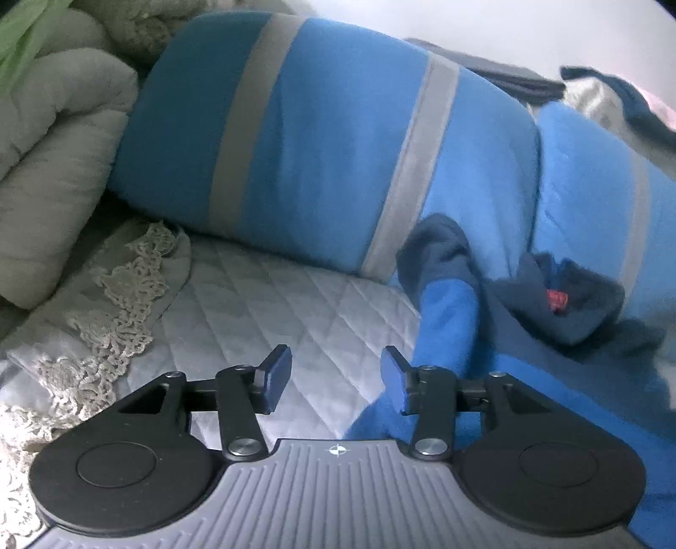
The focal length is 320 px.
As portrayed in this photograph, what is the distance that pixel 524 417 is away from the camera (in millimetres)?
65

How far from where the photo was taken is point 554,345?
0.964ft

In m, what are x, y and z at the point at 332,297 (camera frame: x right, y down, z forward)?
(-0.003, 0.012, 0.366)

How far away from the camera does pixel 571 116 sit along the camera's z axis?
13.11 inches

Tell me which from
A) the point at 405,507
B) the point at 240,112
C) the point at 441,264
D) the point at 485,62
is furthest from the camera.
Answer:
the point at 485,62

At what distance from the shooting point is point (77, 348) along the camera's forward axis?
0.698 ft

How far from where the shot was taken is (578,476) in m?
0.04

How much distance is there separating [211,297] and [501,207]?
1.171 ft

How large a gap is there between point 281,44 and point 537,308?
0.43m

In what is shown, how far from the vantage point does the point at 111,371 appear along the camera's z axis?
0.21 metres

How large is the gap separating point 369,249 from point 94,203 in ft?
1.18

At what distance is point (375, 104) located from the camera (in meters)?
0.33

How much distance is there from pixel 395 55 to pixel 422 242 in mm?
245

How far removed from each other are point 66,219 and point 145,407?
32.9 cm

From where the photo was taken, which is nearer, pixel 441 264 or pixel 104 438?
pixel 104 438

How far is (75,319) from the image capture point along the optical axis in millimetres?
235

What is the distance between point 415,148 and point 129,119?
1.224ft

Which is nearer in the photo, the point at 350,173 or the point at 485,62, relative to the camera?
the point at 350,173

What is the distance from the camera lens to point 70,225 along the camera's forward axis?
0.889 ft

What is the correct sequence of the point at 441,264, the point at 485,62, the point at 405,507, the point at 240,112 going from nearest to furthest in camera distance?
the point at 405,507
the point at 441,264
the point at 240,112
the point at 485,62

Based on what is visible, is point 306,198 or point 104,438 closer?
point 104,438

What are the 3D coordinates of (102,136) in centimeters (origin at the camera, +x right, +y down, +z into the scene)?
(-28.5, -18.4, 28.0)

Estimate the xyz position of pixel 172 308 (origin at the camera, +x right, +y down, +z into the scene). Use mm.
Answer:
(-165, 22, 296)
